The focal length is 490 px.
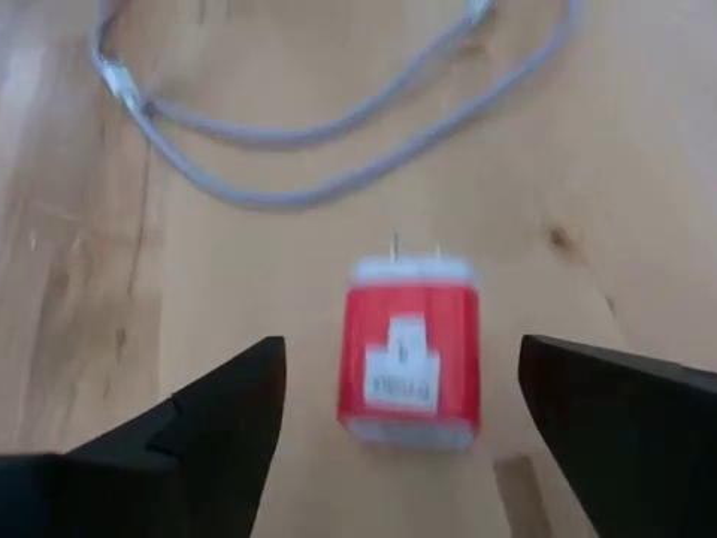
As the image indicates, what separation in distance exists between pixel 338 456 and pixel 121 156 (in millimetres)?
147

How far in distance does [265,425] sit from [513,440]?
6.8 cm

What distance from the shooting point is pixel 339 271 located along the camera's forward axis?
0.154 m

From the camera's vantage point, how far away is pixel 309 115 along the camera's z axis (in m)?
0.190

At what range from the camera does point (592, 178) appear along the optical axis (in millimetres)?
158

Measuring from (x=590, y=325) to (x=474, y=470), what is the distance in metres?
0.052

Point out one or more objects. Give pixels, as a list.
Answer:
- USB charger block [416, 363]

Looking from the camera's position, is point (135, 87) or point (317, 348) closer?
point (317, 348)

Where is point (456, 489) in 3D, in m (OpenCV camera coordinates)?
(0.024, 0.054, 0.119)

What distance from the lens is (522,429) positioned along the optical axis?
0.406 feet

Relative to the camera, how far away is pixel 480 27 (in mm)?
202

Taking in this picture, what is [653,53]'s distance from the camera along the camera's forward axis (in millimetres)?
182

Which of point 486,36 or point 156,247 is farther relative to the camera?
point 486,36

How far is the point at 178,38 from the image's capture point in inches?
8.99

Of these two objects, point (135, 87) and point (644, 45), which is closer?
point (644, 45)

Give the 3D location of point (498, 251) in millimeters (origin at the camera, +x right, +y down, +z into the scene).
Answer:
(43, -5, 150)

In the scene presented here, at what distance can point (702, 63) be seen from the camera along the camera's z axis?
6.92 inches

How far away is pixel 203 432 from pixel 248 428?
0.016 m
